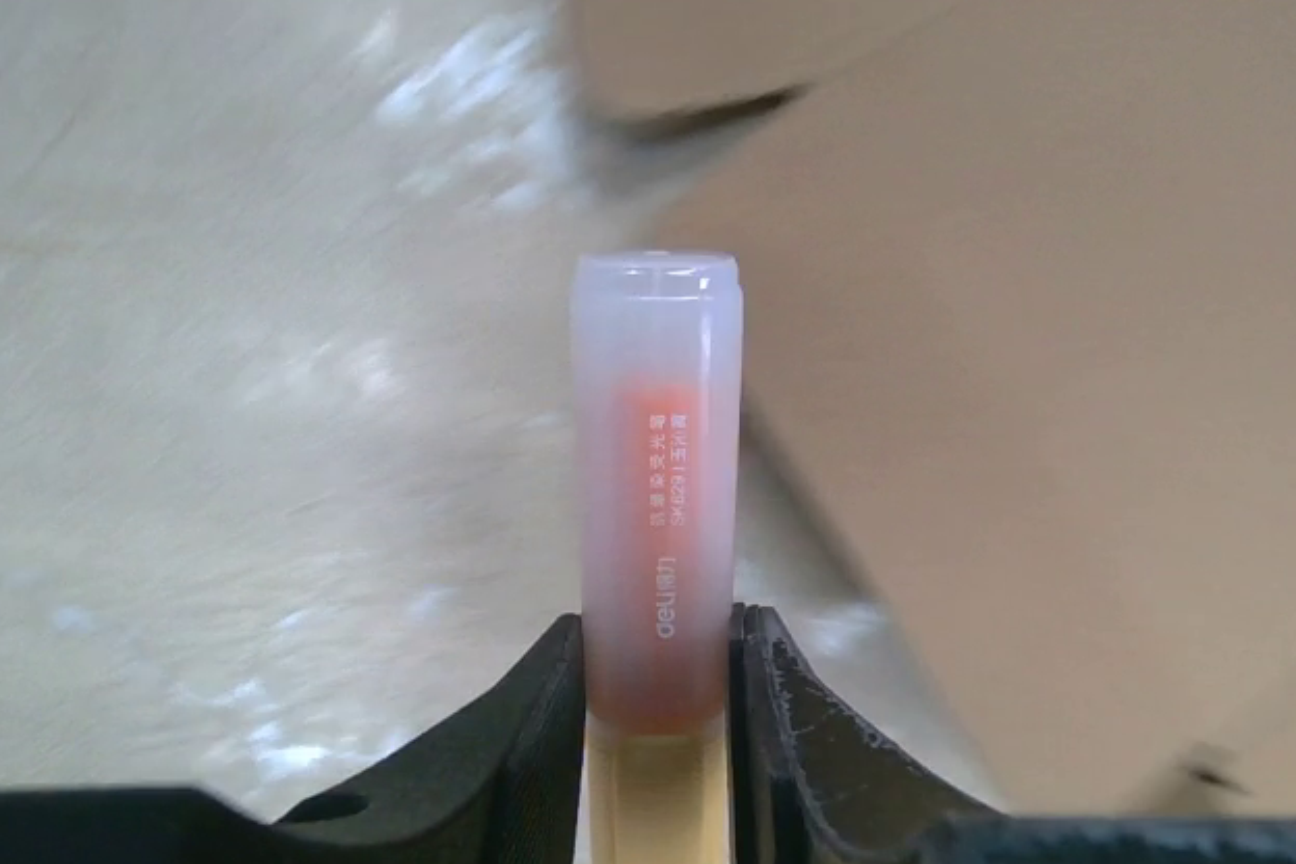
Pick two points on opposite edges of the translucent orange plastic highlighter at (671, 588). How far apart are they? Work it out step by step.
Real size: about 2.1 cm
Opposite edges: (584, 588), (730, 588)
Size in the image = 730 - 584 = 146 px
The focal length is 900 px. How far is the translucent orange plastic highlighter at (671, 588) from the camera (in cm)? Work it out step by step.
Depth = focal length * real size / size in the image = 900 * 2.1 / 146 = 12.9 cm
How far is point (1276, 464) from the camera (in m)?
0.207
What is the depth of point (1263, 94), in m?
0.216
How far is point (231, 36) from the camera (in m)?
0.188
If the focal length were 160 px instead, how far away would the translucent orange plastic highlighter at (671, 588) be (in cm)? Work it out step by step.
Depth = focal length * real size / size in the image = 160 * 2.1 / 146 = 2.3 cm
